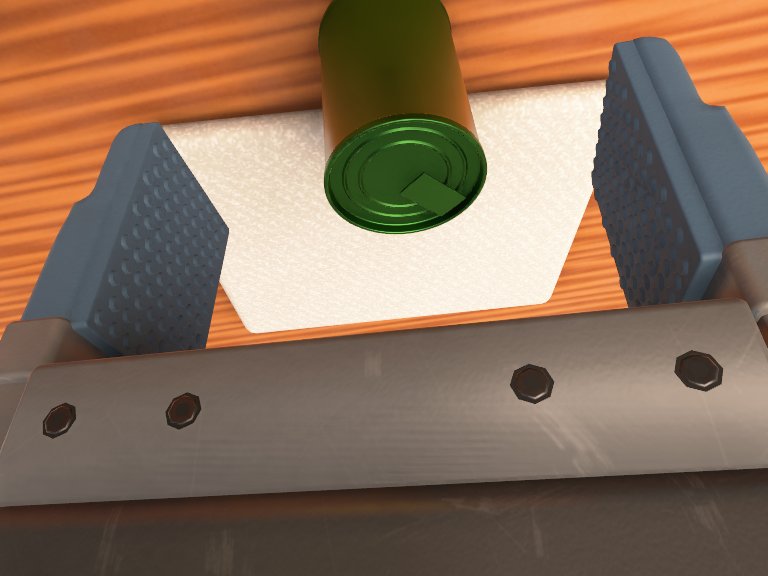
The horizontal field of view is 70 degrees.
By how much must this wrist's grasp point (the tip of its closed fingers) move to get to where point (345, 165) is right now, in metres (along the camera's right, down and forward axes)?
(-0.015, -0.013, 0.073)

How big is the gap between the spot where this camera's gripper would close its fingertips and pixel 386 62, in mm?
87

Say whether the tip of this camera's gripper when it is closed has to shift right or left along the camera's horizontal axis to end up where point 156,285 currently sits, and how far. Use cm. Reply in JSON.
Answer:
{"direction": "left", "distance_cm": 4.7}

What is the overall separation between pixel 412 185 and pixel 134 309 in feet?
0.422

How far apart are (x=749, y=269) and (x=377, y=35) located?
0.568ft

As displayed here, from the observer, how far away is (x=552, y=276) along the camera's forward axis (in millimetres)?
409

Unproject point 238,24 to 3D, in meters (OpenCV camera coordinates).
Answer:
(-0.064, -0.116, 0.242)

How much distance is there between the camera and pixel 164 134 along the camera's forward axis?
0.400ft

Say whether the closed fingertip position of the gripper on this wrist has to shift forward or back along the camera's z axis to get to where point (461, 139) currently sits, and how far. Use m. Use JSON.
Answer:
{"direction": "forward", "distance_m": 0.068}

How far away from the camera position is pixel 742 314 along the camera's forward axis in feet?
0.205

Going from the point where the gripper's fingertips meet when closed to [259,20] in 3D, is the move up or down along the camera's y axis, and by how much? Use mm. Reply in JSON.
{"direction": "up", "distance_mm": 86}

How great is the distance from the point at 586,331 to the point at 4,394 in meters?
0.087

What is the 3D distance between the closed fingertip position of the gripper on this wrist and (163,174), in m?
0.050

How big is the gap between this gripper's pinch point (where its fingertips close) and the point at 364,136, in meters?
0.067

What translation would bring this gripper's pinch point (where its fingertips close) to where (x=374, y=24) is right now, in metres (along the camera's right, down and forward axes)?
(-0.004, -0.070, 0.084)

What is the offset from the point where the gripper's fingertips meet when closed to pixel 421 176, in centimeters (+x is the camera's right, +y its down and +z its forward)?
(1.3, -1.0, 7.9)

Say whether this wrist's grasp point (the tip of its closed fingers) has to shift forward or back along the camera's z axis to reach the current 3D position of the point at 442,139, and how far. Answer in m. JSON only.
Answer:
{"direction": "forward", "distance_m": 0.067}

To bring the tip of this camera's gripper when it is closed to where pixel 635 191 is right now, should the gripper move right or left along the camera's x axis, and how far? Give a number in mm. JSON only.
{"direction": "right", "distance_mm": 45}

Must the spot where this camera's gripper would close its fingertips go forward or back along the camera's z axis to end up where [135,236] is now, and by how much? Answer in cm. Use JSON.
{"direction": "back", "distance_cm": 2.1}

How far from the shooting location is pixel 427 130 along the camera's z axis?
0.623ft
